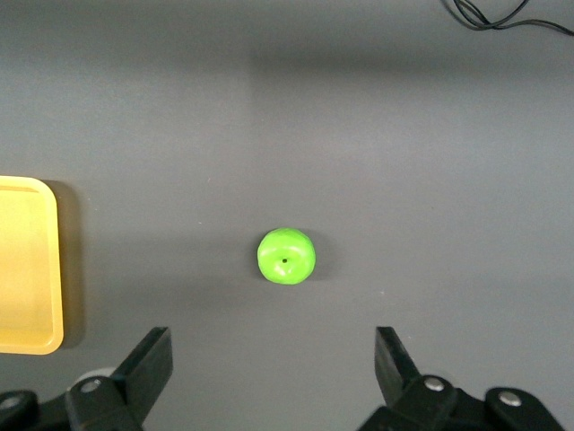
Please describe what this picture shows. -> A bright green, apple-like object rests on a plain grey surface, with part of a yellow tray at the left edge, a black cable at the upper right and two black gripper fingers at the bottom.
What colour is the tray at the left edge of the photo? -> The tray is yellow.
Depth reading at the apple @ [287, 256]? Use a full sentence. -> The distance from the camera to the apple @ [287, 256] is 17.7 inches.
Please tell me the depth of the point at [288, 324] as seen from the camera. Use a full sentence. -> The distance from the camera to the point at [288, 324] comes out to 21.3 inches.
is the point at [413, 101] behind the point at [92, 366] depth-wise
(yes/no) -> no
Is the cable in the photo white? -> No, the cable is black.
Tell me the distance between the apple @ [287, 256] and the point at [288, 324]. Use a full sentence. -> Going straight from the apple @ [287, 256] to the point at [288, 324] covers 5.8 inches.
